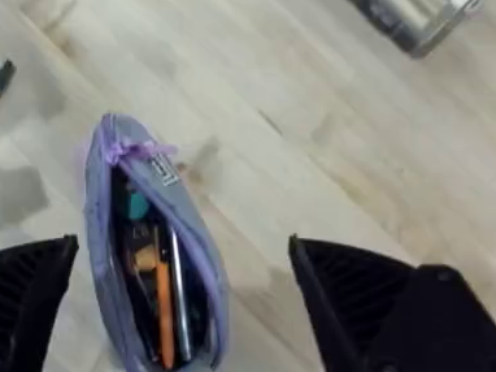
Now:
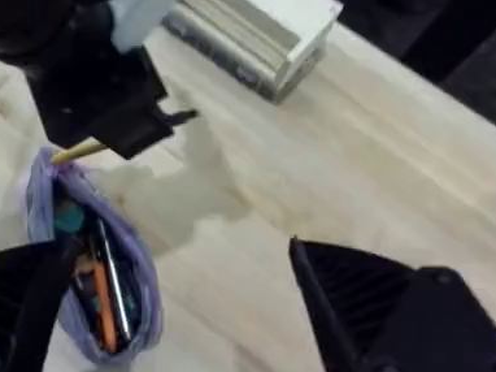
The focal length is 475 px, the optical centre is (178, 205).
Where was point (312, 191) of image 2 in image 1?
[445, 186]
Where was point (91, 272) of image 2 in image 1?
[153, 271]
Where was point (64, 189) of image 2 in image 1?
[125, 174]
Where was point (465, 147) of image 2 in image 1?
out of view
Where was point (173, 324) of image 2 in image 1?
[243, 334]
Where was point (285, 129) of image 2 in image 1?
[423, 95]
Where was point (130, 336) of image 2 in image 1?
[191, 354]
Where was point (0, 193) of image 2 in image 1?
[58, 155]
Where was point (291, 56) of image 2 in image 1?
out of view
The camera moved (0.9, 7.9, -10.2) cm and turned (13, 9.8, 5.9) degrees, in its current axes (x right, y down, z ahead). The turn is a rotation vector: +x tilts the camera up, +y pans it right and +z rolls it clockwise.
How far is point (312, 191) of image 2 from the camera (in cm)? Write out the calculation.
In image 1: (445, 186)
Lens distortion: small
Without the rotation = (445, 186) rotated by (-13, -9.8, -5.9) degrees = (351, 270)
Disparity in y = 270 - 191 = 79 px
Pixels from centre = 270 - 205 = 65 px
Depth = (focal length * move down - pixels from centre * move ahead) / disparity = (475 * 7.9 - 65 * (-10.2)) / 79 = (3752.5 - (-663)) / 79 = 4415.5 / 79 = 55.9 cm
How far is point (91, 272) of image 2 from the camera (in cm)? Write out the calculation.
In image 1: (153, 271)
Lens distortion: small
Without the rotation = (153, 271) rotated by (-13, -9.8, -5.9) degrees = (79, 397)
Disparity in y = 397 - 272 = 125 px
Pixels from centre = 397 - 205 = 192 px
Depth = (focal length * move down - pixels from centre * move ahead) / disparity = (475 * 7.9 - 192 * (-10.2)) / 125 = (3752.5 - (-1958.4)) / 125 = 5710.9 / 125 = 45.7 cm
